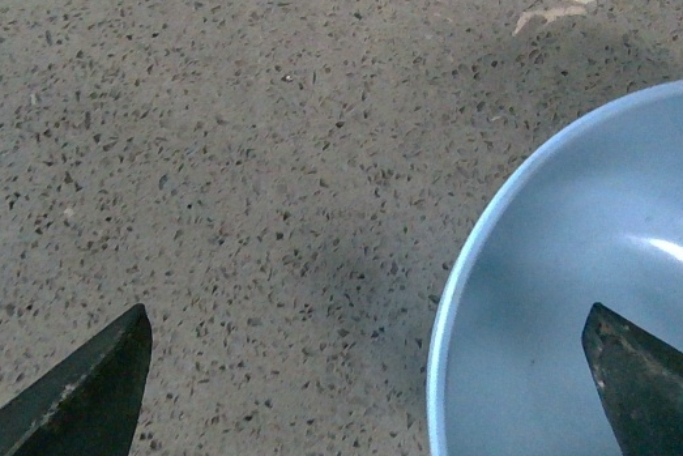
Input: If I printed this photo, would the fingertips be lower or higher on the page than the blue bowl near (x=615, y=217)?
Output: The fingertips are lower in the photo.
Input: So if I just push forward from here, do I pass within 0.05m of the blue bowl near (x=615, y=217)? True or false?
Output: False.
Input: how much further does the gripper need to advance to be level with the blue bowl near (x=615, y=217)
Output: Close to 5.2cm.
